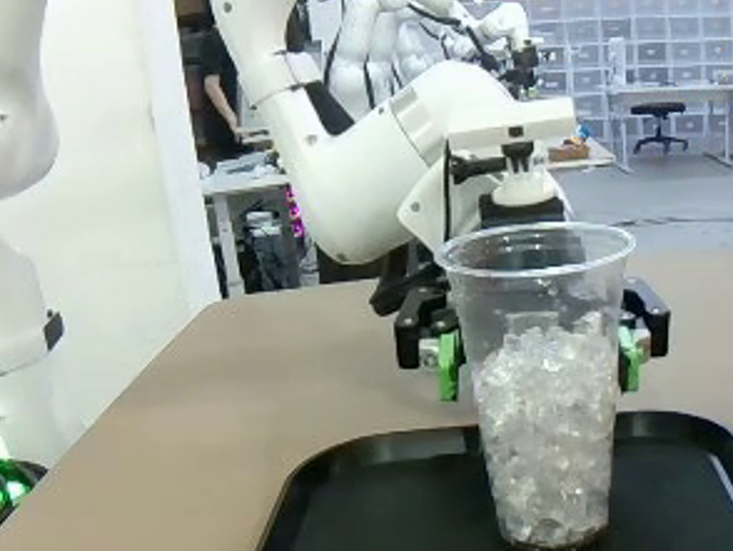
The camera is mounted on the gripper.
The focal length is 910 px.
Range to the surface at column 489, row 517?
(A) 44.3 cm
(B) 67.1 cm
A
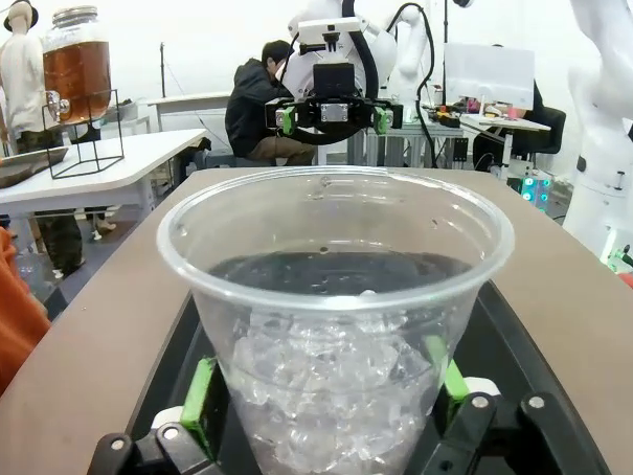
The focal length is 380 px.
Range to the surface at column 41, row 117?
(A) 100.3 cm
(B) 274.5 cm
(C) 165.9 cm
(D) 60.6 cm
C
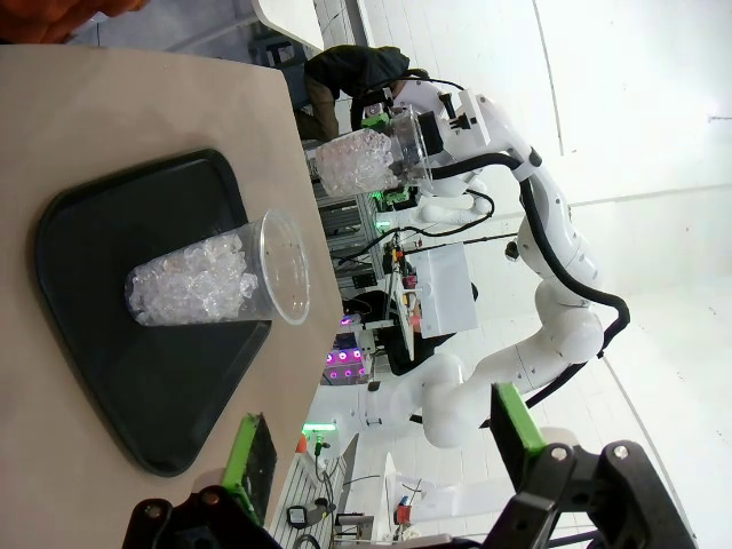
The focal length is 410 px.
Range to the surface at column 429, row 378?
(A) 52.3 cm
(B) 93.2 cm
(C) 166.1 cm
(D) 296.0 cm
B
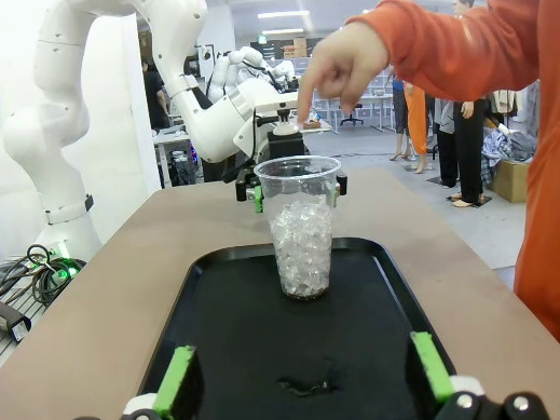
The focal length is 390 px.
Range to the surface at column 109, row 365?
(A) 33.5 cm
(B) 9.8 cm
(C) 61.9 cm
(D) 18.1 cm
A
